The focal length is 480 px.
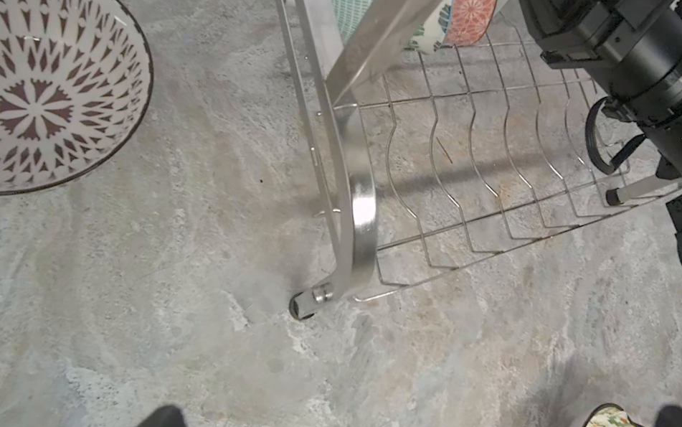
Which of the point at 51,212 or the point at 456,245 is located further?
the point at 456,245

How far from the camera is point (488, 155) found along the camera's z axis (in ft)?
1.289

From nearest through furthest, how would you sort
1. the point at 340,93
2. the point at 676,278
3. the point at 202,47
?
1. the point at 340,93
2. the point at 202,47
3. the point at 676,278

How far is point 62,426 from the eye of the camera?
0.281 m

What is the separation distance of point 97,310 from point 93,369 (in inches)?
1.09

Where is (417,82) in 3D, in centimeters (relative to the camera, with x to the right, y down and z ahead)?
(6.5, -10.1, 38.7)

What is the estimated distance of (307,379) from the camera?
0.318 metres

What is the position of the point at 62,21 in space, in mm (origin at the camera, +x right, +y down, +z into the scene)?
(-150, -100, 286)

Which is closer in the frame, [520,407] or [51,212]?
[51,212]

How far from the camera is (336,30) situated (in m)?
0.195

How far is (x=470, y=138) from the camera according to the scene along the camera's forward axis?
0.389 m

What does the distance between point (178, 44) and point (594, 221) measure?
0.366 meters

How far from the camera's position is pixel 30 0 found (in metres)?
0.276

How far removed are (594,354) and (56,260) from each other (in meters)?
0.382

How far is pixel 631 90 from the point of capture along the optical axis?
233 mm

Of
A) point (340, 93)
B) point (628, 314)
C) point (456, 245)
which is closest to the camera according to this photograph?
point (340, 93)

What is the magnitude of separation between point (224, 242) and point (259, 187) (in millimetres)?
38

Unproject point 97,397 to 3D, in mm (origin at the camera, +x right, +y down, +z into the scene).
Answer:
(-121, 86, 287)

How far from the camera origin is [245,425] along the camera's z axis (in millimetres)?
304

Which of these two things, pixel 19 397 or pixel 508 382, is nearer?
pixel 19 397

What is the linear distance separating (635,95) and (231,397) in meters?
0.276

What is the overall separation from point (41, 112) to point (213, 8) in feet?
0.400

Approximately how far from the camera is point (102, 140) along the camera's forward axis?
28.6cm
